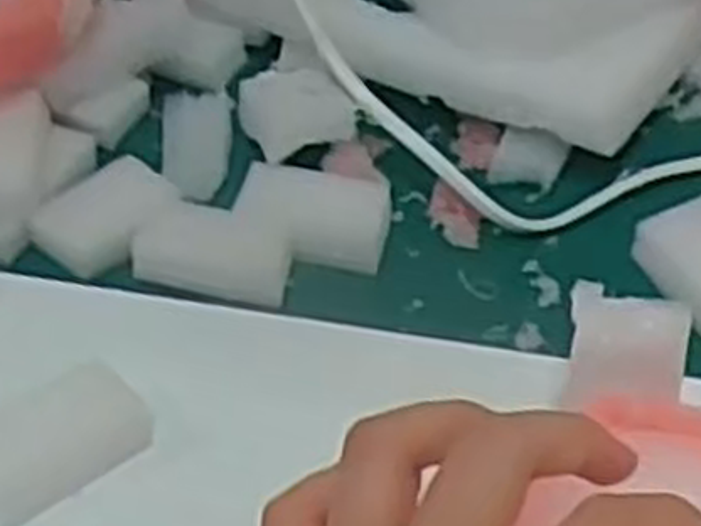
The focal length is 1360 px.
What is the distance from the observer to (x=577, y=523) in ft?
0.785

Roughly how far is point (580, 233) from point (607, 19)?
0.075m

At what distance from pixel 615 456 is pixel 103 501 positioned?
0.144m

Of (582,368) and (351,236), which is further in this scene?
(351,236)

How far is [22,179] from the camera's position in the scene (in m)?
0.412

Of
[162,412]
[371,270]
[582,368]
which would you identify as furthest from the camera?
[371,270]

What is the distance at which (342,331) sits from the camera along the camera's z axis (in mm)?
392

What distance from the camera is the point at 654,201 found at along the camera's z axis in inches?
17.11

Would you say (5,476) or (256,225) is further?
(256,225)

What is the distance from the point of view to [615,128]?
1.415ft

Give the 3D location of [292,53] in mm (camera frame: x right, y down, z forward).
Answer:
(-20, -73, 470)

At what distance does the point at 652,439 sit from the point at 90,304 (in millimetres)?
154

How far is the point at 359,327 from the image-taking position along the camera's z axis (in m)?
0.396

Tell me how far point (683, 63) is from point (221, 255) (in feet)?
0.576

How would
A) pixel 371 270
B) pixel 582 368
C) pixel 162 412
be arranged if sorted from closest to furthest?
pixel 582 368
pixel 162 412
pixel 371 270

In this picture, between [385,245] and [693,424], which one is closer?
[693,424]

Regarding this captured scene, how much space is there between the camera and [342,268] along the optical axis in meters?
0.414

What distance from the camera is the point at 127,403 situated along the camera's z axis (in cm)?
36.2

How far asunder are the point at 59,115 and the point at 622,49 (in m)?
0.185

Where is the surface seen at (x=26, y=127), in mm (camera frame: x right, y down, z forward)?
(-102, -43, 430)

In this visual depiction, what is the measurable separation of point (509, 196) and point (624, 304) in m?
0.110

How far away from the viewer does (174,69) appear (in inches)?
18.58

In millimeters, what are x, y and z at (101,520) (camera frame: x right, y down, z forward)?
(-64, 66, 354)
